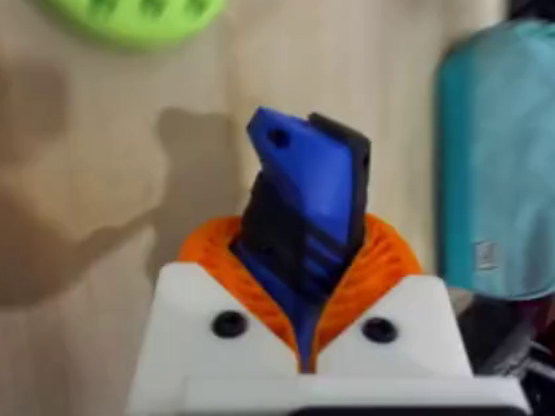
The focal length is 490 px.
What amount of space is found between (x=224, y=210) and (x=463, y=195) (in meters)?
0.226

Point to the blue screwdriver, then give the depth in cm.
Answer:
(301,203), 16.2 cm

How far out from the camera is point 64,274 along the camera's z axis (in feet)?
0.648

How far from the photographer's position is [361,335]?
130mm

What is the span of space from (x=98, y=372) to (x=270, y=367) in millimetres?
130

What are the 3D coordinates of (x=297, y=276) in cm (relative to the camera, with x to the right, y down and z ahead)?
(0.7, 2.3, 16.7)

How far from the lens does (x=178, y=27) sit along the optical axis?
0.185m

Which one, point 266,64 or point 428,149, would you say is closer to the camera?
point 266,64

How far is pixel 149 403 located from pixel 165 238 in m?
0.120

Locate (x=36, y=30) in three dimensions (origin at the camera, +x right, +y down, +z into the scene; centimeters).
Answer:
(-8.3, -6.2, 16.9)

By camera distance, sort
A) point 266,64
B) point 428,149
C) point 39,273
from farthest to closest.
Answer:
point 428,149 > point 266,64 > point 39,273

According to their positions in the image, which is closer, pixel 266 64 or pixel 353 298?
pixel 353 298

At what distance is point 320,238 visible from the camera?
16.4cm

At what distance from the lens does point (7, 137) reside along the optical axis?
0.560 ft

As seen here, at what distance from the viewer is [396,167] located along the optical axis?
352 millimetres

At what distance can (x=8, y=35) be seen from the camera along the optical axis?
16.4cm

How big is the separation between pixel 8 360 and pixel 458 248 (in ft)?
1.116

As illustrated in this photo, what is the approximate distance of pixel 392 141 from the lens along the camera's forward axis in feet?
1.115
